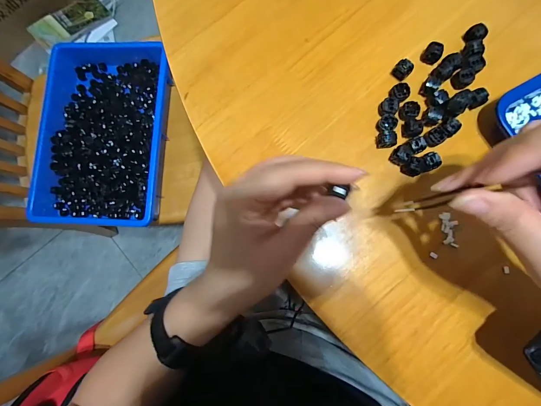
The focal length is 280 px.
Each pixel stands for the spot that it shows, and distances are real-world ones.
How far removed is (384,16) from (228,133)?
0.641ft

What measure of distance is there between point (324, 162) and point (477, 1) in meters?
0.28

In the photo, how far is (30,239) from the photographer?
0.96m

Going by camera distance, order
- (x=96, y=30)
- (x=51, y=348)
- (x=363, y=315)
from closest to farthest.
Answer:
(x=363, y=315), (x=51, y=348), (x=96, y=30)

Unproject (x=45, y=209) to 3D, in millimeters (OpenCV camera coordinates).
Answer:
(-441, 12, 554)

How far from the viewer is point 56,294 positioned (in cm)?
95.7

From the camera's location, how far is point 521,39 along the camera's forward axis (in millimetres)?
273

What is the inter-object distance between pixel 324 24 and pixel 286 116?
0.10 meters

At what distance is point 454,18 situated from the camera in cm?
28.2

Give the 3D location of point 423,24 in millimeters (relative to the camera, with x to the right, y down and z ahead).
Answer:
(152, -177, 281)

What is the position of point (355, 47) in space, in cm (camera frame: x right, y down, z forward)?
(8.3, -15.2, 27.7)

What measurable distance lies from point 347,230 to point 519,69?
224 mm

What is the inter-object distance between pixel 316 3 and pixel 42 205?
1.946 feet

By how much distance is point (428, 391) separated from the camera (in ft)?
0.77

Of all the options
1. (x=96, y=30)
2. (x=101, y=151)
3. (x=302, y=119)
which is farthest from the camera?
(x=96, y=30)

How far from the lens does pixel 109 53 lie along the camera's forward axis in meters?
0.61

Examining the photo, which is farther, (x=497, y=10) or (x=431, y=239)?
(x=497, y=10)

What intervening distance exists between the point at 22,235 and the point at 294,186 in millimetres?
1156

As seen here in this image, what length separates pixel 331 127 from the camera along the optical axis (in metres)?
0.27

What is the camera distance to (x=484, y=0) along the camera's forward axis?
0.29 metres

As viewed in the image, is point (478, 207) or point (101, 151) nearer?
point (478, 207)

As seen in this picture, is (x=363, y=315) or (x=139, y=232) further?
(x=139, y=232)

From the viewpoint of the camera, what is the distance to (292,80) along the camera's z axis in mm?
276
